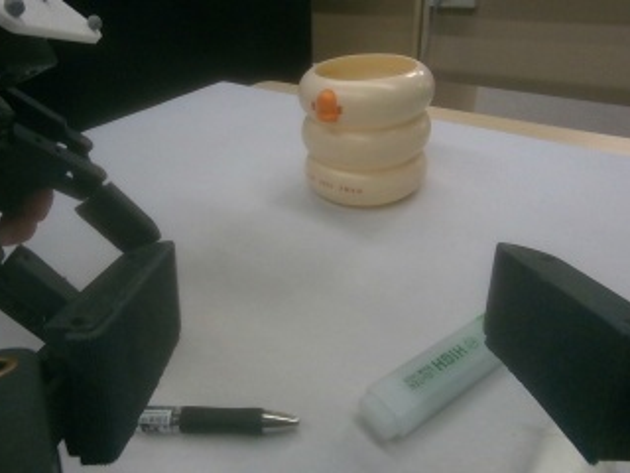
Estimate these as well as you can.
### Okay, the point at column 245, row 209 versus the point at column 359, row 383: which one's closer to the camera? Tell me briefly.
Looks like the point at column 359, row 383.

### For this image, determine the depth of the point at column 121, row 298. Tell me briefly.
Maybe 69 millimetres.

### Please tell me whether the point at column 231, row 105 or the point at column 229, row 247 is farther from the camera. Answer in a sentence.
The point at column 231, row 105 is further away.

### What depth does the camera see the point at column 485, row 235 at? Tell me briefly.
Around 308 millimetres.

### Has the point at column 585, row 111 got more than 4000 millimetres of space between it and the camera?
No.

